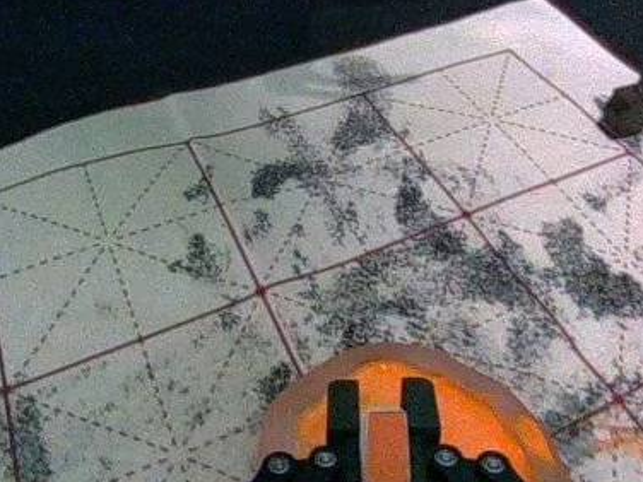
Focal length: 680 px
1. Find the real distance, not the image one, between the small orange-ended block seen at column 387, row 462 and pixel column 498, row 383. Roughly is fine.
10 cm
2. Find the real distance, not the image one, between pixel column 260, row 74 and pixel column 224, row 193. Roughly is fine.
9 cm
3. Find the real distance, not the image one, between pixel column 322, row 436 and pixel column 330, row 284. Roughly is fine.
7 cm
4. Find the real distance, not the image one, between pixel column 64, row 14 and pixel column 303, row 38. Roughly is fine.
15 cm
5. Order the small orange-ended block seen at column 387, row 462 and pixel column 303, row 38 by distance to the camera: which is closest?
the small orange-ended block seen at column 387, row 462
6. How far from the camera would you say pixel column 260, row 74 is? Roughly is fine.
37 cm
